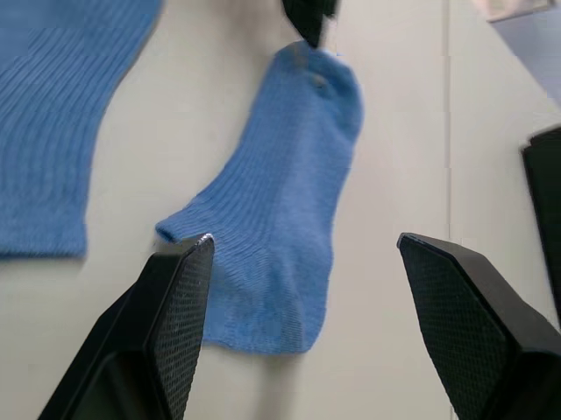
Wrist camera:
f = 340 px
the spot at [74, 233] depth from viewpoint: 0.123 meters
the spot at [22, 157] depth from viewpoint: 0.122 meters
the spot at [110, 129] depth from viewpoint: 0.144 meters
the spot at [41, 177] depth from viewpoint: 0.123 meters
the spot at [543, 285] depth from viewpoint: 0.357 meters
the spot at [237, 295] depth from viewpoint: 0.148 meters
